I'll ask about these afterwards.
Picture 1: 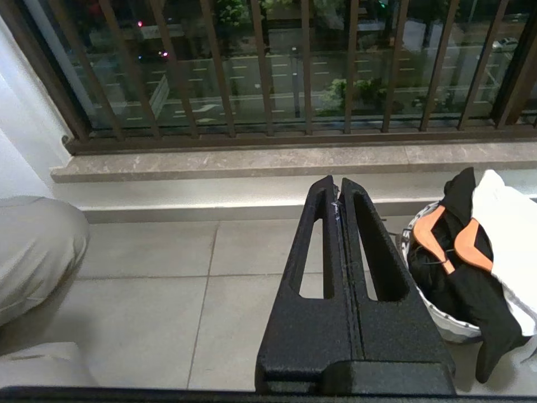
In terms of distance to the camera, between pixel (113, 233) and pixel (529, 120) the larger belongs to pixel (113, 233).
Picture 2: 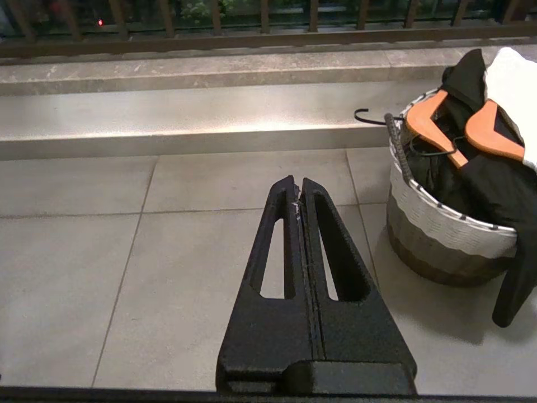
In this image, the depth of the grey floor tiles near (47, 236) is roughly 3.1 feet.
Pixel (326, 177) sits 3.4 feet from the camera.
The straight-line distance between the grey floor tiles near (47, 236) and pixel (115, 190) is 0.7 feet.
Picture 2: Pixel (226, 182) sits 3.5 feet from the camera.
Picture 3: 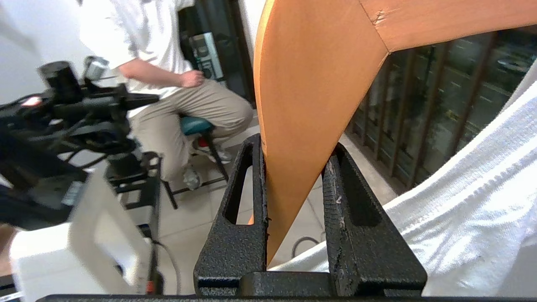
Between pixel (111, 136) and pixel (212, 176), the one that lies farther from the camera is pixel (212, 176).
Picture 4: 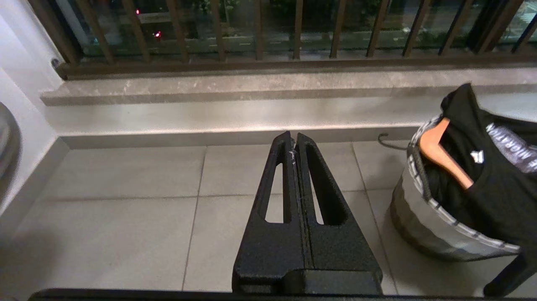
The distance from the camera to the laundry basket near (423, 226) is 2.1 feet.
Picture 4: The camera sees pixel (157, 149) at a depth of 3.6 feet.
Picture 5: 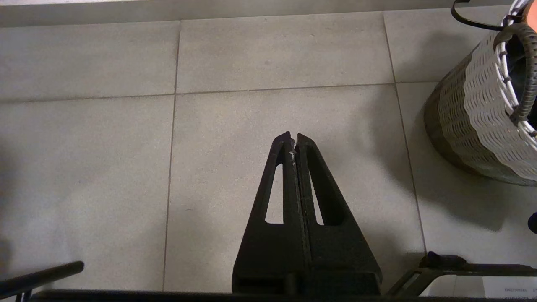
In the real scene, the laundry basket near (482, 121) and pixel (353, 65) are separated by 1.2 feet, point to point.
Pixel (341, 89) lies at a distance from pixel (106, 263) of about 2.4 feet.
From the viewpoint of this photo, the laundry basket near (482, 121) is 1.4 feet away.
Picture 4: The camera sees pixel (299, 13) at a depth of 2.7 feet.
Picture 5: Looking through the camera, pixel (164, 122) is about 2.3 feet away.
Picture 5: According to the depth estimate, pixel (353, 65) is 2.4 feet from the camera.
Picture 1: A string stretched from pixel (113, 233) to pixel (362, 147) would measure 3.2 feet.
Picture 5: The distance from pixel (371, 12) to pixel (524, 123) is 1.8 feet.
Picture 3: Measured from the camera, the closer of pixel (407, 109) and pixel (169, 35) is pixel (407, 109).
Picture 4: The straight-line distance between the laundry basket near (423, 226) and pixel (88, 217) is 3.3 feet.
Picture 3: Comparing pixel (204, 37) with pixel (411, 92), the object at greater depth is pixel (204, 37).
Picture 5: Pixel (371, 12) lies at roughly 2.5 feet from the camera.
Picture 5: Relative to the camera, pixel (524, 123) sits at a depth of 1.2 feet.
